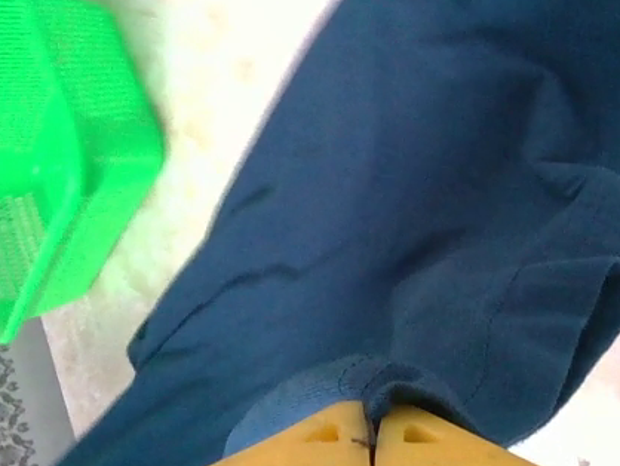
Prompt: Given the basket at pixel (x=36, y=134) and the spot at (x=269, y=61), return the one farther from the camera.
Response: The basket at pixel (x=36, y=134).

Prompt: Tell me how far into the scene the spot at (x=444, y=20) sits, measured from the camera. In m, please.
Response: Approximately 0.289 metres.

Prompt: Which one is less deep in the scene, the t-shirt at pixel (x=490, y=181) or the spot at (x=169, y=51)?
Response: The t-shirt at pixel (x=490, y=181).

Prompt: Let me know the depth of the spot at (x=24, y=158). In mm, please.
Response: Approximately 771 millimetres.

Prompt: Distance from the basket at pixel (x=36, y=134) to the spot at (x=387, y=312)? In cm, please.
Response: Approximately 57.2 centimetres.

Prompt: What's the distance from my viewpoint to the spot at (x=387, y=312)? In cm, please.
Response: Approximately 35.1 centimetres.

